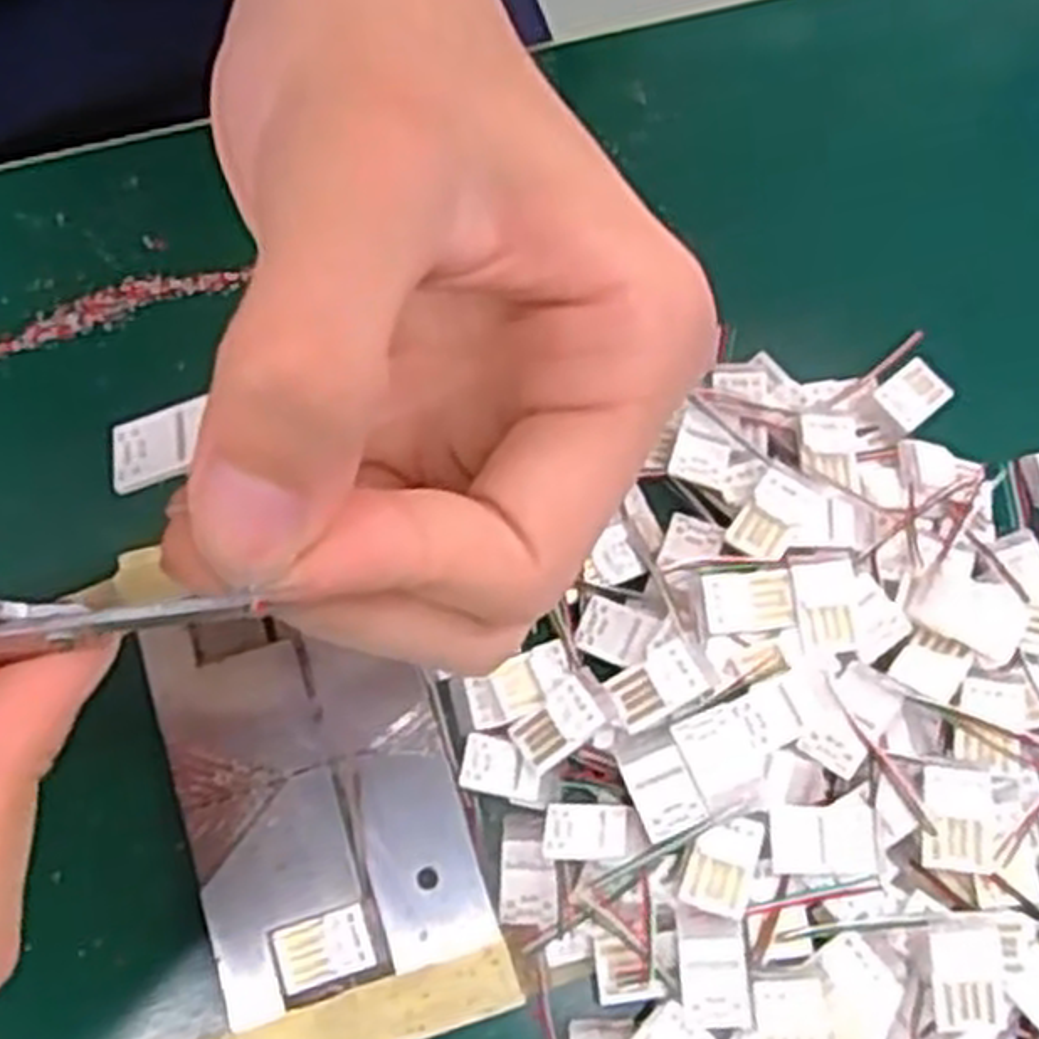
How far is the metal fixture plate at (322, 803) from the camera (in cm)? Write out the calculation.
Endpoints: (238, 621), (335, 998)
True size ~ 7.3 cm
Size in pixels = sqrt((335 - 238)**2 + (998 - 621)**2) = 389 px
Focal length ~ 1220 px
Distance from the camera = focal length * true size / size in pixels = 1220 * 7.3 / 389 = 22.9 cm
